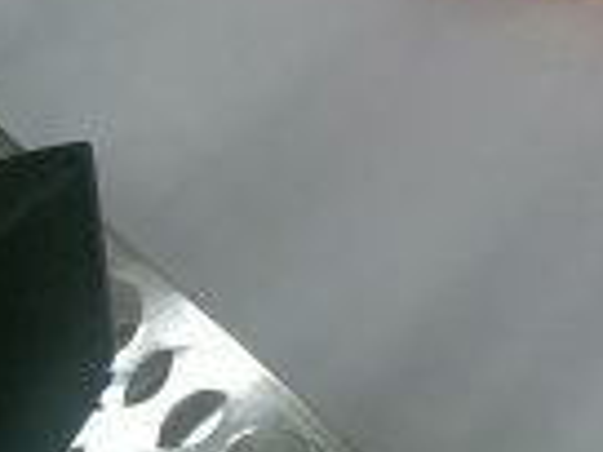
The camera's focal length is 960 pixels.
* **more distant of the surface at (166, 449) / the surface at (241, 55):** The surface at (241, 55)
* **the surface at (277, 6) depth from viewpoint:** 31.1 centimetres
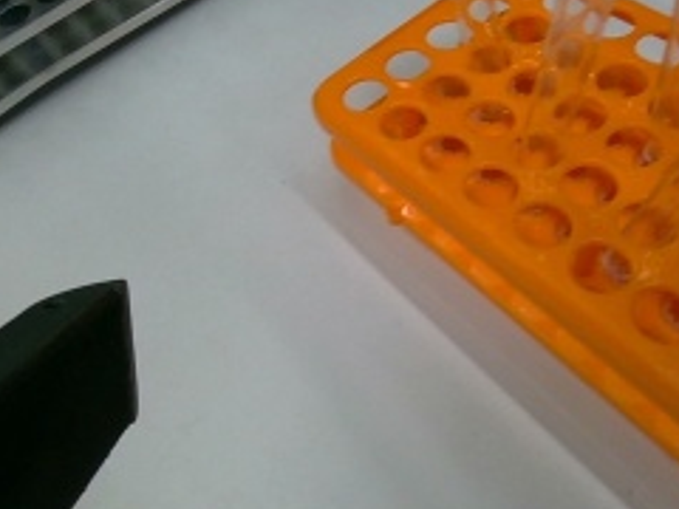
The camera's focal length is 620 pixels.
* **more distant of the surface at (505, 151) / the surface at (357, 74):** The surface at (357, 74)
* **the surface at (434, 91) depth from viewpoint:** 23.9 centimetres
